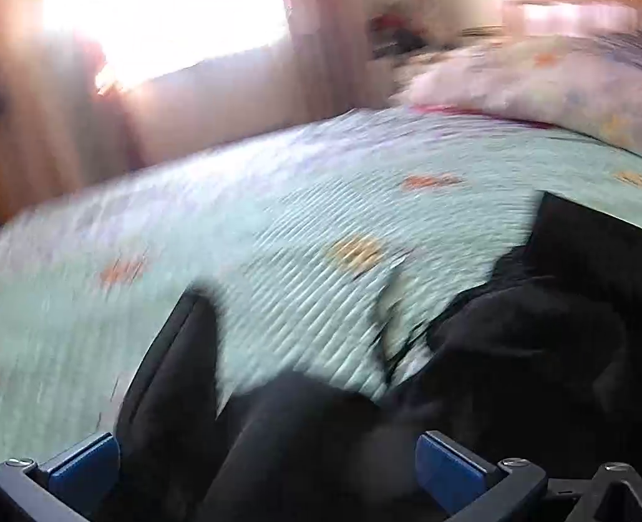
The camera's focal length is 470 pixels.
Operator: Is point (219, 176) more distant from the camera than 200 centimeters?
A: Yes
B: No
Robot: B
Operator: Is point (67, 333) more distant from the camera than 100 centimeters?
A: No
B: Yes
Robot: A
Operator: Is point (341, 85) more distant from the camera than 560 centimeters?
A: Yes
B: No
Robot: B
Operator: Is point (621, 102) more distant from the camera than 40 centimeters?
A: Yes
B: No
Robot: A
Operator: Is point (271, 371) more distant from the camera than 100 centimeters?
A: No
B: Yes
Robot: A
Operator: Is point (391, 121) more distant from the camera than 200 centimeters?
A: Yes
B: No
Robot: B
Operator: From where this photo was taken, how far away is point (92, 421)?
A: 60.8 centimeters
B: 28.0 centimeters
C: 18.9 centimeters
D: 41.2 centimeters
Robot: D
